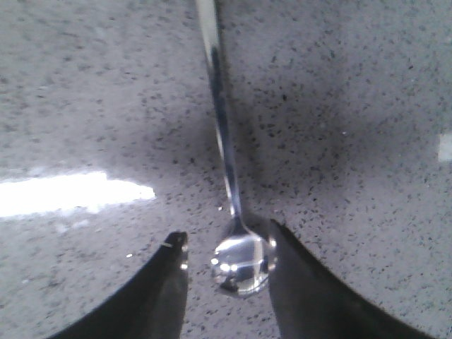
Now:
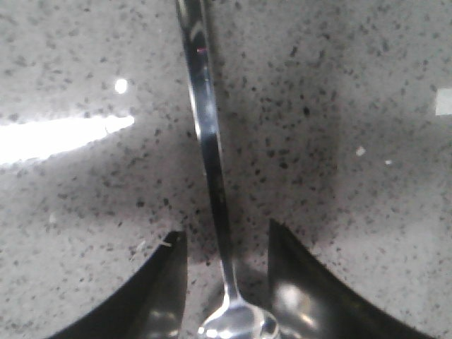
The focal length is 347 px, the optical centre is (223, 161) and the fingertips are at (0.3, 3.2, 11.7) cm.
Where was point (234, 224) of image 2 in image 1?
[238, 179]
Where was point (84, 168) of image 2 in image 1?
[140, 135]
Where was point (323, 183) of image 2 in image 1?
[299, 148]
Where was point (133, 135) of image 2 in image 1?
[172, 113]
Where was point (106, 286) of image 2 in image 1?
[149, 224]
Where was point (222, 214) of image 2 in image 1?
[230, 173]
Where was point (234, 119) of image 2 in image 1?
[236, 103]
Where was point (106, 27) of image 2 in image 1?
[158, 46]
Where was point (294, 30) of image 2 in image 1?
[273, 45]
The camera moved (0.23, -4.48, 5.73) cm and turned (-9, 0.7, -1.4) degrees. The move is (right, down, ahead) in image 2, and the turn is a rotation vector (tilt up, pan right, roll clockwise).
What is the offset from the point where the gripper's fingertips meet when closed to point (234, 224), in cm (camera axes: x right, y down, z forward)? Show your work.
Same point in image 1: (238, 179)
Lens distortion: small
With the camera's turn undone = (238, 179) rotated by (9, -0.7, 1.4) degrees = (234, 125)
Shift in y = 125 − 224 = -99 px
Pixels from centre = 125 − 161 = -36 px
Depth = (focal length × move down − pixels from centre × move ahead) / shift = (347 × (-4.48) − (-36) × 5.73) / (-99) = (-1554.56 − (-206.28)) / (-99) = -1348.28 / (-99) = 13.6 cm
Right of the camera = (x − centre x) × depth / focal length = (234 − 223) × 13.6 / 347 = 0.4 cm
Down from the camera = (y − centre y) × depth / focal length = (224 − 161) × 13.6 / 347 = 2.5 cm
From the fingertips = (right, down, depth) − fingertips = (0.4, 2.5, 13.6) − (0.3, 3.2, 11.7) = (0.1, -0.7, 1.9) cm
Between the fingers? no
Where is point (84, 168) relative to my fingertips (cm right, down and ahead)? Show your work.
Same point in image 1: (140, 135)
Lens distortion: small
With the camera's turn undone = (140, 135) rotated by (9, -0.7, 1.4) degrees = (135, 77)
Shift in y = 77 − 168 = -91 px
Pixels from centre = 77 − 161 = -84 px
Depth = (focal length × move down − pixels from centre × move ahead) / shift = (347 × (-4.48) − (-84) × 5.73) / (-91) = (-1554.56 − (-481.32)) / (-91) = -1073.24 / (-91) = 11.8 cm
Right of the camera = (x − centre x) × depth / focal length = (84 − 223) × 11.8 / 347 = -4.7 cm
Down from the camera = (y − centre y) × depth / focal length = (168 − 161) × 11.8 / 347 = 0.2 cm
From the fingertips = (right, down, depth) − fingertips = (-4.7, 0.2, 11.8) − (0.3, 3.2, 11.7) = (-5.0, -3.0, 0.1) cm
Between the fingers? no
